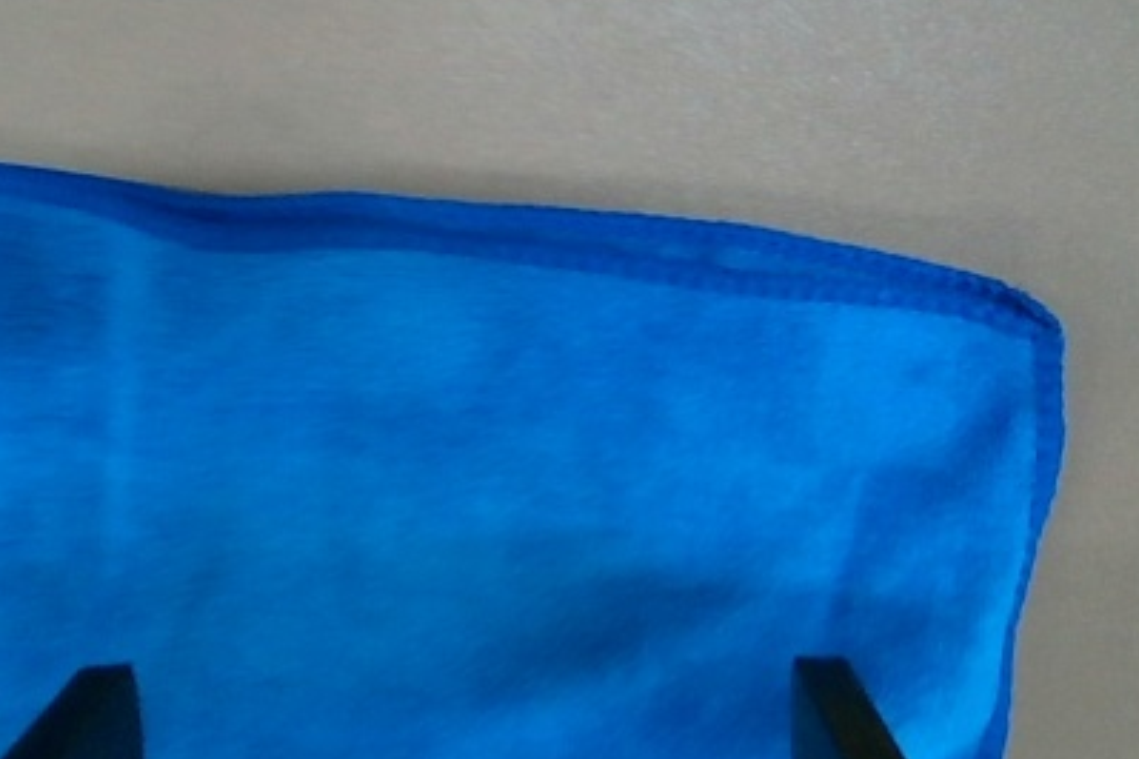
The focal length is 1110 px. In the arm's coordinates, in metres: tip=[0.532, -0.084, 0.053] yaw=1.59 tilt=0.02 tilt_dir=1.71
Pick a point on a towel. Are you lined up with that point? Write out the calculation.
Towel: at (461, 512)
Going straight down, the gripper lands at: (479, 556)
Gap right in the image ≈ -0.003 m
Gap up in the image ≈ 0.008 m
Image right, in the arm's axes = (cos(yaw), sin(yaw)) = (cos(1.59), sin(1.59)) = (-0.019, 1.000)
Image up, in the arm's axes = (-sin(yaw), cos(yaw)) = (-1.000, -0.019)
Move = gap right × image right + gap up × image up = -0.003 × (-0.019, 1.000) + 0.008 × (-1.000, -0.019) = (-0.008, -0.003) m
Goal = tip + move = (0.532, -0.084) + (-0.008, -0.003) = (0.524, -0.087) m
Length of the move = √((-0.008)² + (-0.003)²) = 0.009 m
Lined up (within 0.02 m)? 0.009 < 0.02, so yes
